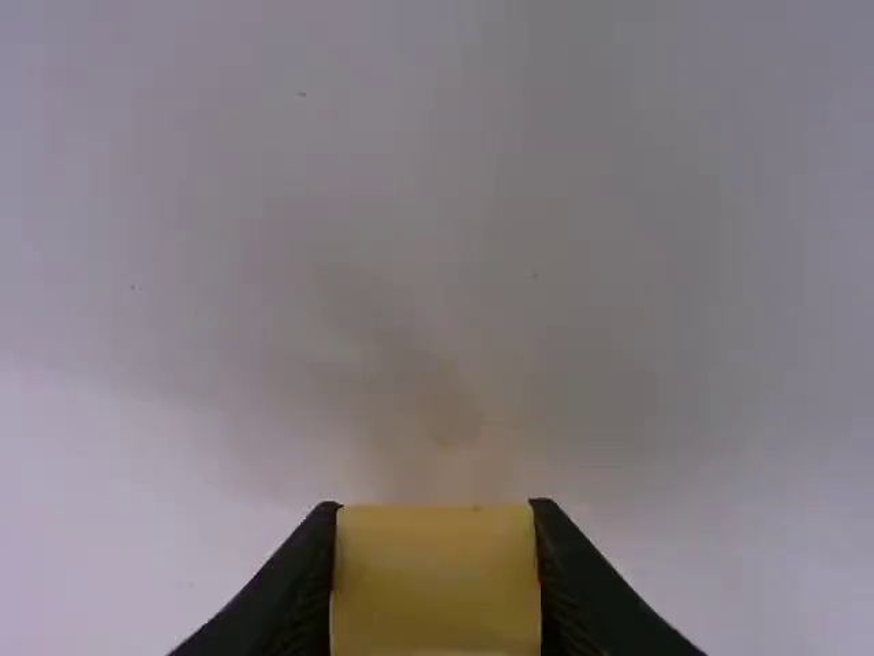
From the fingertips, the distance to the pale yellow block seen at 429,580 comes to 0.015 m.
